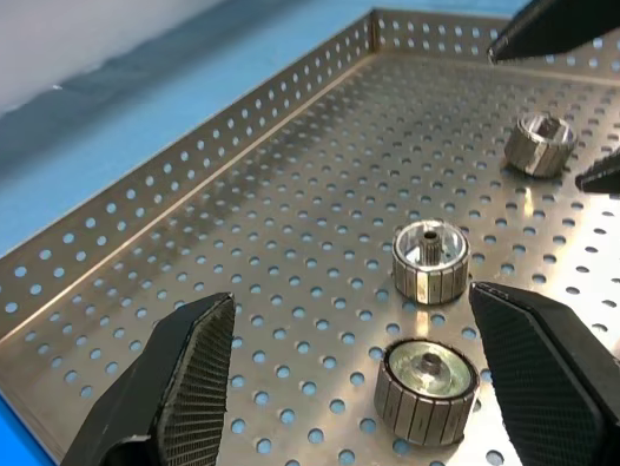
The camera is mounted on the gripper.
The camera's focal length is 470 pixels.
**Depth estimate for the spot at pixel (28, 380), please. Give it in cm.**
21.6 cm

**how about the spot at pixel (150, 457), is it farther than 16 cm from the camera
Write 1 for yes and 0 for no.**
0

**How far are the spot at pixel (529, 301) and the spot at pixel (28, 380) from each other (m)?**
0.223 m

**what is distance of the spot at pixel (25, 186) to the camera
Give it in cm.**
36.4 cm

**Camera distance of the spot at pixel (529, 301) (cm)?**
8.7 cm

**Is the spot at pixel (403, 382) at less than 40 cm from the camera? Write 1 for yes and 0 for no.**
1

